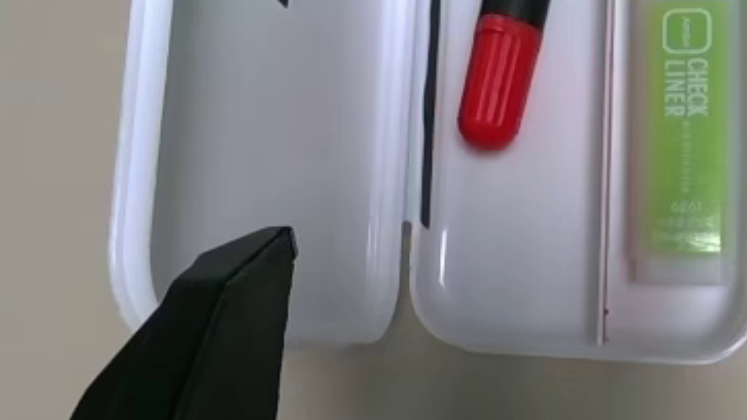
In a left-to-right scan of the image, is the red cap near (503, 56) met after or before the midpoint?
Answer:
after
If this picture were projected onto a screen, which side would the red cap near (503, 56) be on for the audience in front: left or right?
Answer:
right
